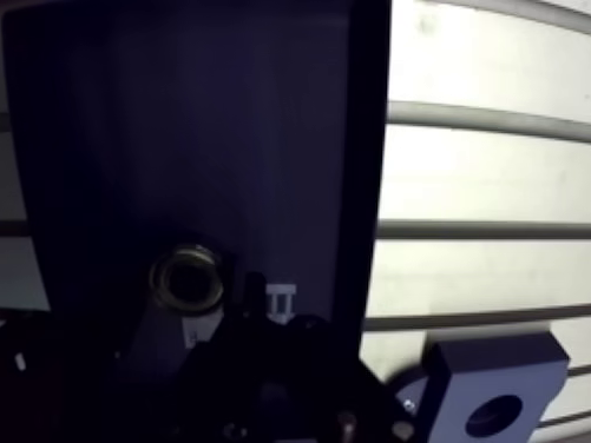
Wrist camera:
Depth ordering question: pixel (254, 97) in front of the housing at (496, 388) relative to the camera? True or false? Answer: true
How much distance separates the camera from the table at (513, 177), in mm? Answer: about 182 mm
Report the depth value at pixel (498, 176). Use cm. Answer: about 18.1 cm
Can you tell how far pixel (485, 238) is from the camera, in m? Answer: about 0.195 m
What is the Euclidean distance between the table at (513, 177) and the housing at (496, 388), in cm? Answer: about 10.5 cm
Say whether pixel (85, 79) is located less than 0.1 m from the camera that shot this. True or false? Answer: false
